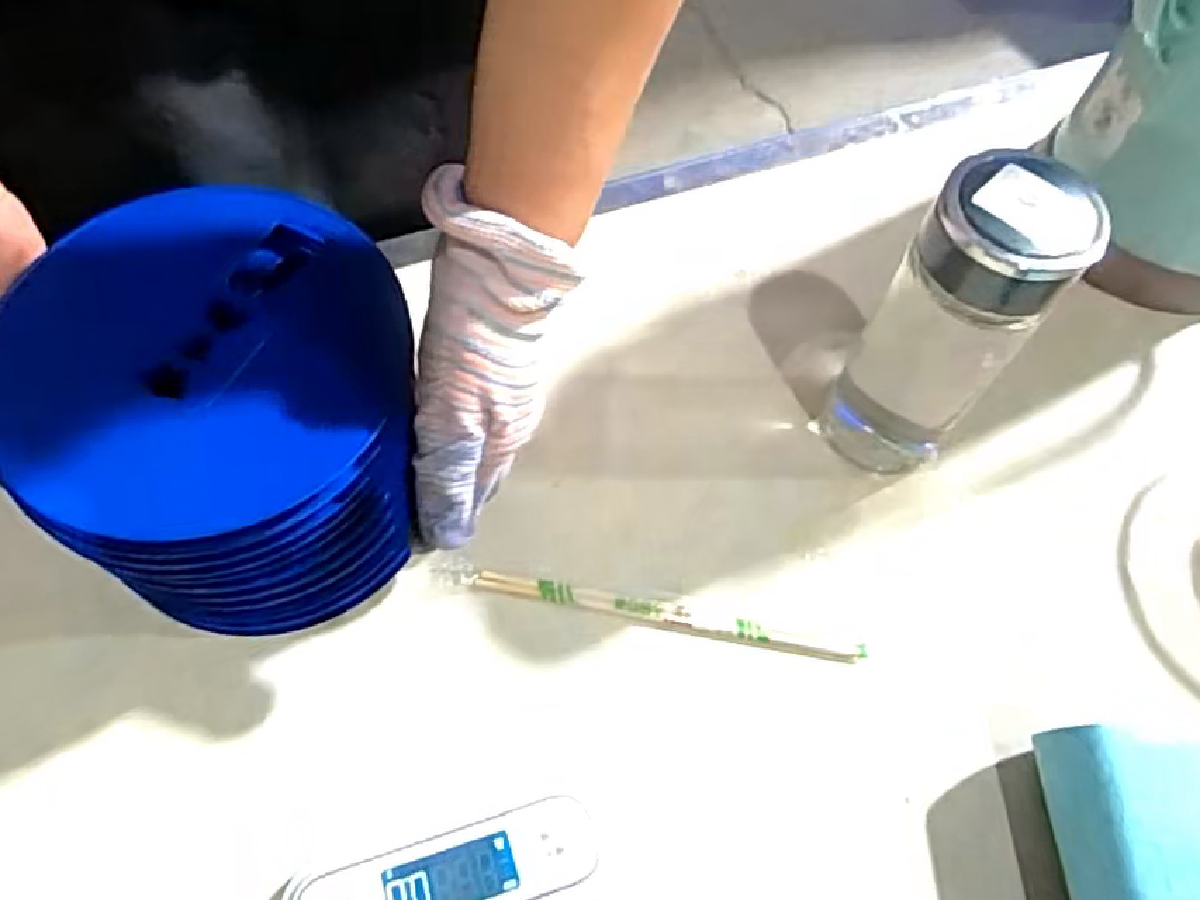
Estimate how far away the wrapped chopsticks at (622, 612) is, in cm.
44.0
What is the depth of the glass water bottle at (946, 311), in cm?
42.0
